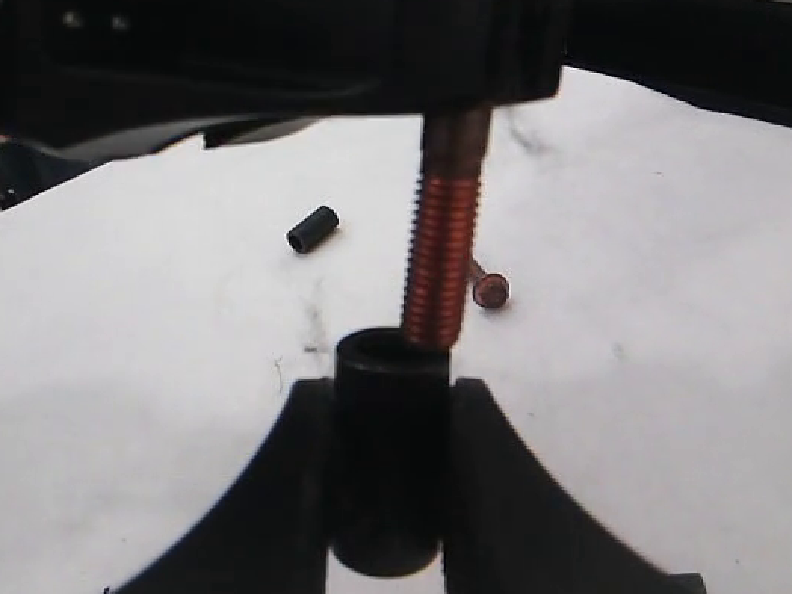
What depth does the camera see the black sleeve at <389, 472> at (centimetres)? About 10.5 cm
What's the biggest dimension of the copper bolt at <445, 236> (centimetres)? About 3.5 cm
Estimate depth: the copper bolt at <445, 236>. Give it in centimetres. About 10.6 cm
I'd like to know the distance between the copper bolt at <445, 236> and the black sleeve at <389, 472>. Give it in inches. About 1.4 in
